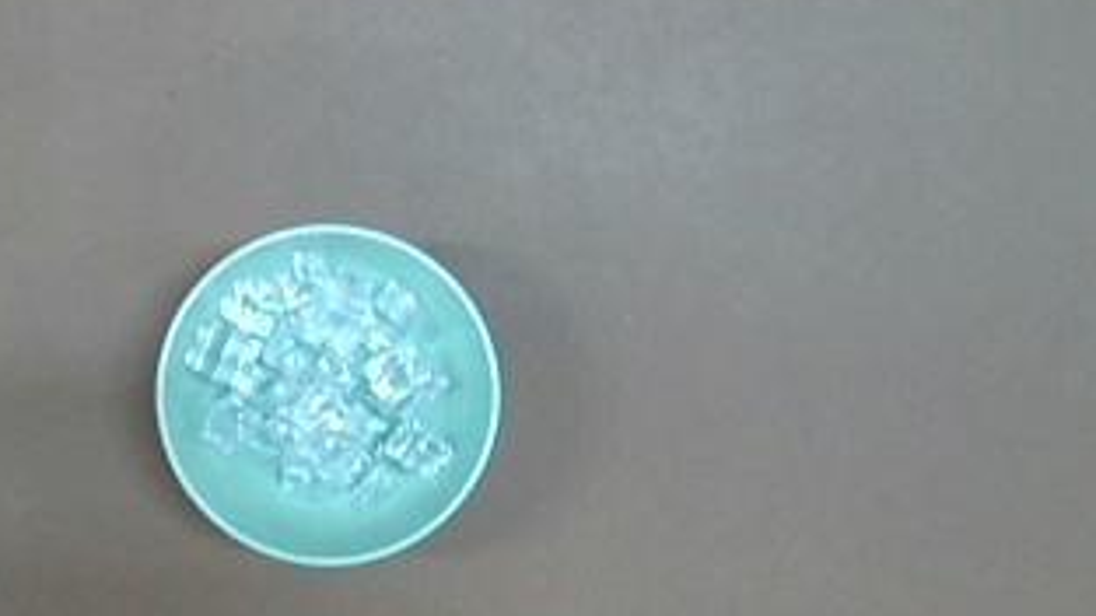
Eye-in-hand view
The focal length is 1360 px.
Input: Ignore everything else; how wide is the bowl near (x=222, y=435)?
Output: approximately 13.7 cm
